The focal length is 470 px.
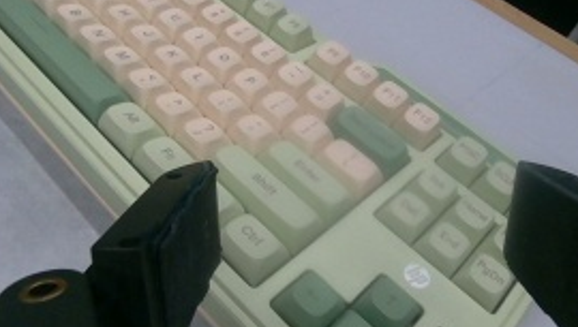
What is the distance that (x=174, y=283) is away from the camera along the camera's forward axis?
0.07m

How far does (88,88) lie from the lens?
0.640ft

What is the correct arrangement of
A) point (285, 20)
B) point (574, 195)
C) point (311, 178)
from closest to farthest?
point (574, 195)
point (311, 178)
point (285, 20)

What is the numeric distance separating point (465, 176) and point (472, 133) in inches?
1.47

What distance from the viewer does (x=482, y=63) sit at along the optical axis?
346 millimetres

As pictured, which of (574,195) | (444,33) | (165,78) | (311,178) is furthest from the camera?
(444,33)

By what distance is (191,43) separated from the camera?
0.749 ft

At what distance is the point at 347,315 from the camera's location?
0.481 ft

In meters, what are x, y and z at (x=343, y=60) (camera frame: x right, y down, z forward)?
(0.028, -0.051, 0.232)

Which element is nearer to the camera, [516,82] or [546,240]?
[546,240]

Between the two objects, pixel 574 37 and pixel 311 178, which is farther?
pixel 574 37

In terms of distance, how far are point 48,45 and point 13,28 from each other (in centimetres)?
2.3

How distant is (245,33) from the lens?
236 mm

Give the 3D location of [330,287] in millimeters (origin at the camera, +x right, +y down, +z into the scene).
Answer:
(14, 42, 156)

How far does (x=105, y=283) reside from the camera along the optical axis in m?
0.07

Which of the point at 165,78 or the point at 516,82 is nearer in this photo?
the point at 165,78

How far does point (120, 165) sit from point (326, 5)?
23.0cm

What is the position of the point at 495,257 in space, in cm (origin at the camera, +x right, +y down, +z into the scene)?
(8.0, 3.6, 17.2)

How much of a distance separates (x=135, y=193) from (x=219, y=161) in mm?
32

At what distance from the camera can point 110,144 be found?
0.613 feet

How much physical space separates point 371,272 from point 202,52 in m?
0.13

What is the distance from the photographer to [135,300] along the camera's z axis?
0.07 m

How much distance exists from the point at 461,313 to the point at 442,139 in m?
0.09
